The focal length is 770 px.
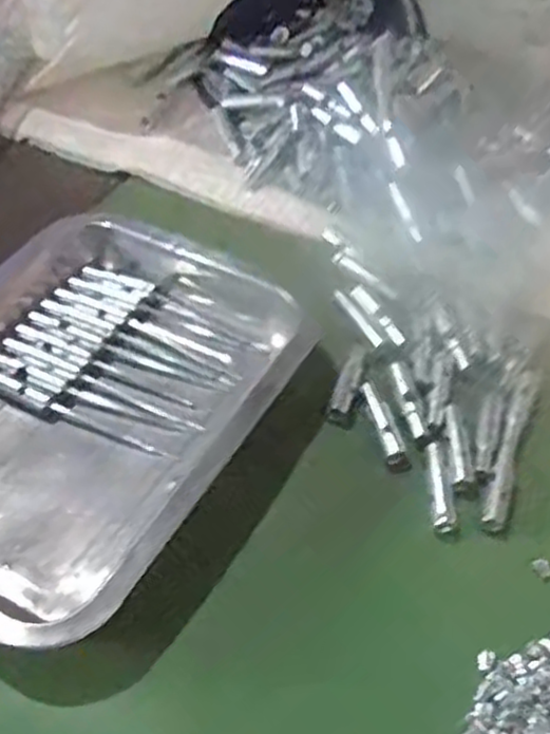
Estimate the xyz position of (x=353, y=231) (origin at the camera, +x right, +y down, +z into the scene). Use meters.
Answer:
(0.049, -0.081, 0.531)

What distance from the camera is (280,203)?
0.557 meters

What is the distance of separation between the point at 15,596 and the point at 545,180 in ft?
1.431

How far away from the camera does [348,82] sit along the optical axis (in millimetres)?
601

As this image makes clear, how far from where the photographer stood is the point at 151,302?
48.5 cm

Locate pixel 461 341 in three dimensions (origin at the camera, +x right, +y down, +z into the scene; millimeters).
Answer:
(108, -10, 468)

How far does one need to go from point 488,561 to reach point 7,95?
0.501m

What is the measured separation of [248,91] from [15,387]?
0.313 m

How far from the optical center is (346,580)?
1.204ft

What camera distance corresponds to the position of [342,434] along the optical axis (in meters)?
0.426

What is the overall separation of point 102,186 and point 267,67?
0.163 m

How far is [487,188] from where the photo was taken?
0.552 metres

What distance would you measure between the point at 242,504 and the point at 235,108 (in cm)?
34.5

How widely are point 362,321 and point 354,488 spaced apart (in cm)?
11.7

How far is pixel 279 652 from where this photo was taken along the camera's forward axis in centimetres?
35.0

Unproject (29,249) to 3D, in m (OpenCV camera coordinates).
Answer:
(-0.151, -0.067, 0.484)

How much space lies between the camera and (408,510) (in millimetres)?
390

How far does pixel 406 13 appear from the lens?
0.659m
